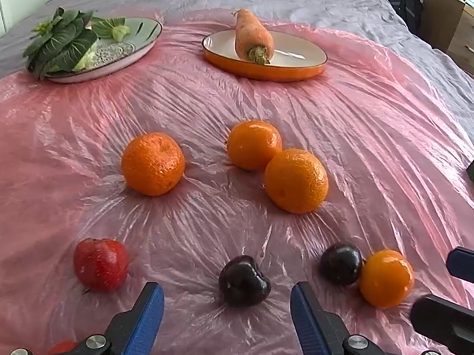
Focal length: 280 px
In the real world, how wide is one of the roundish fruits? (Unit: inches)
Approximately 1 inch
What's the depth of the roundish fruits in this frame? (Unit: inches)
Approximately 6 inches
